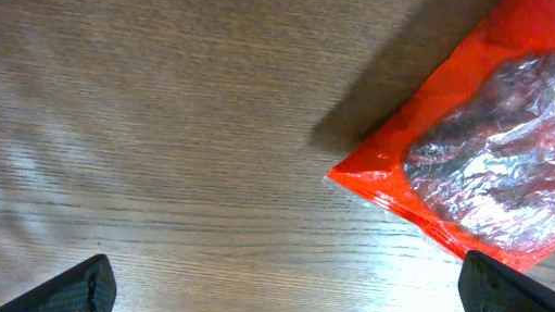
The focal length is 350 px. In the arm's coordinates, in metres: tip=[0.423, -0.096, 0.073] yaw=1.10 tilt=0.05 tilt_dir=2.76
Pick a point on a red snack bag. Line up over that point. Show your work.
Red snack bag: at (497, 162)
Spot straight below the gripper: (288, 150)
Error right in the image: about 0.083 m
Error up in the image: about 0.010 m (as if seen from straight overhead; perspective puts the point's pixel below the landing spot)
Image right, in the arm's axes = (cos(yaw), sin(yaw)) = (cos(1.10), sin(1.10)) = (0.454, 0.891)
Image up, in the arm's axes = (-sin(yaw), cos(yaw)) = (-0.891, 0.454)
Move = error right * image right + error up * image up = 0.083 * (0.454, 0.891) + 0.010 * (-0.891, 0.454) = (0.029, 0.078) m
Goal = tip + move = (0.423, -0.096) + (0.029, 0.078) = (0.452, -0.018) m
Length of the move = sqrt(0.029^2 + 0.078^2) = 0.083 m
Lined up already (within 0.02 m)? 0.083 >= 0.02, so no
